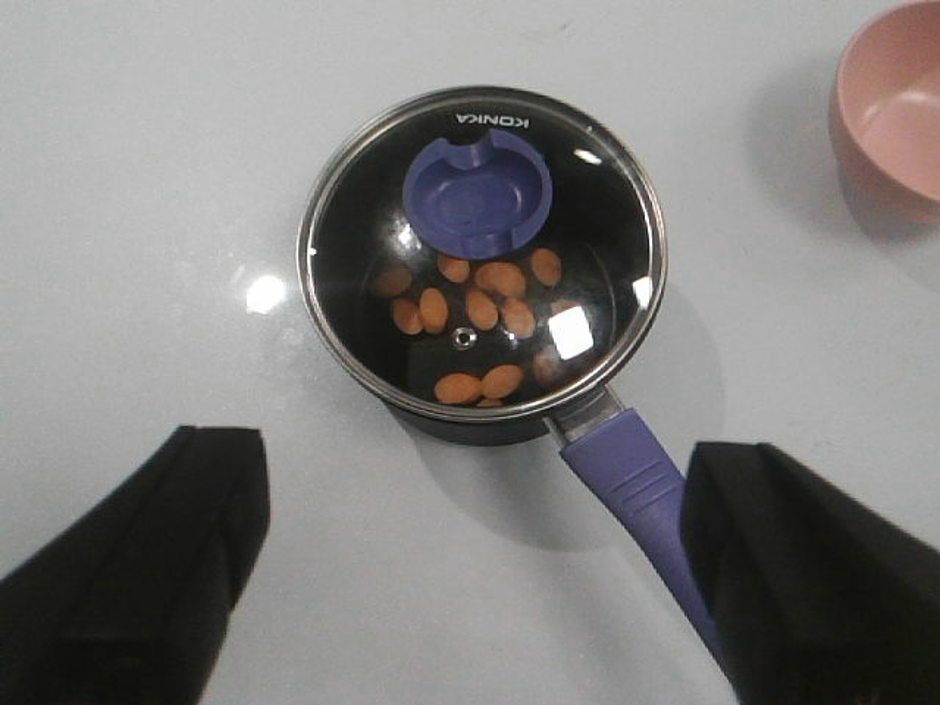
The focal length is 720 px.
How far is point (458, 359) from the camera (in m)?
0.337
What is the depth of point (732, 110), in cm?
46.3
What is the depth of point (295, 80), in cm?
49.1
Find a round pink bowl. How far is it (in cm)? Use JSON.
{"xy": [886, 96], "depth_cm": 43.3}
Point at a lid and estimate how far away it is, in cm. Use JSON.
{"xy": [481, 256], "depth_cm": 28.9}
